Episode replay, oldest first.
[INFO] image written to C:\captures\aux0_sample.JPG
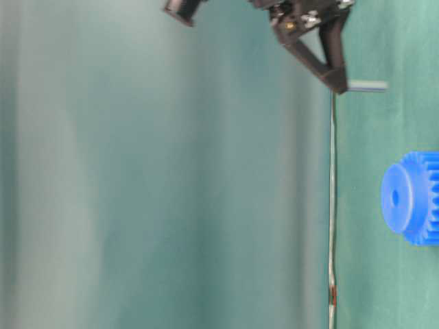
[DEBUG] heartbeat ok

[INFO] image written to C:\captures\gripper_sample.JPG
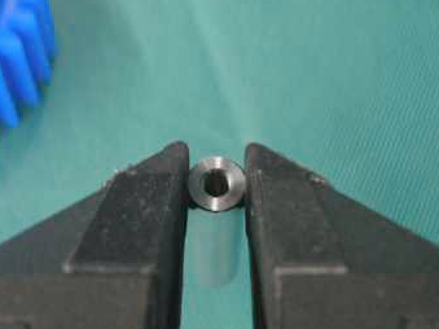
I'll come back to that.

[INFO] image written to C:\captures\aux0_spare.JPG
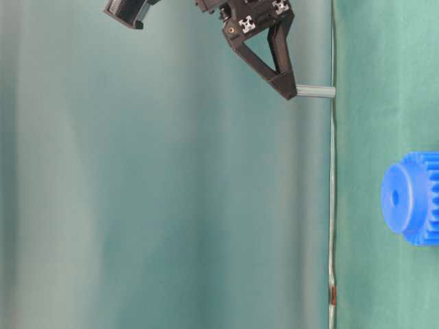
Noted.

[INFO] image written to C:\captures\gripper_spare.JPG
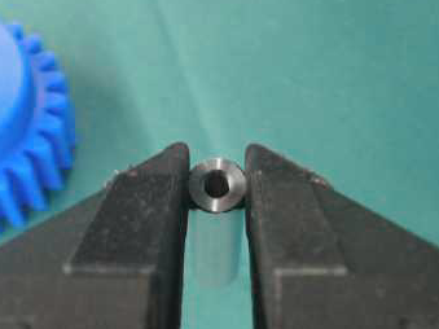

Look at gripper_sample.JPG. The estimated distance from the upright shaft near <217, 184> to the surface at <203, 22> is 0.14 meters.
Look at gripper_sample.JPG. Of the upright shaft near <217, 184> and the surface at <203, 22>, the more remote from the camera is the surface at <203, 22>.
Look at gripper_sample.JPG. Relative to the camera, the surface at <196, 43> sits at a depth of 0.27 meters.
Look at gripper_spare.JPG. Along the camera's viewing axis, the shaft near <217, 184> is 0.15 meters out.
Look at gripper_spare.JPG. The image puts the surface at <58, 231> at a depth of 0.11 meters.
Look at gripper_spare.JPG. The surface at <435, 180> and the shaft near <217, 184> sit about 0.18 meters from each other.
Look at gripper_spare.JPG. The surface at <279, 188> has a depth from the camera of 0.13 meters.
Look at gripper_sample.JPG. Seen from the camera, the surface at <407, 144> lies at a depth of 0.26 meters.
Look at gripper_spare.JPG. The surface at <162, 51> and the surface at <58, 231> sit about 0.23 meters from each other.
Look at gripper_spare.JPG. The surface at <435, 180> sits 0.31 meters from the camera.
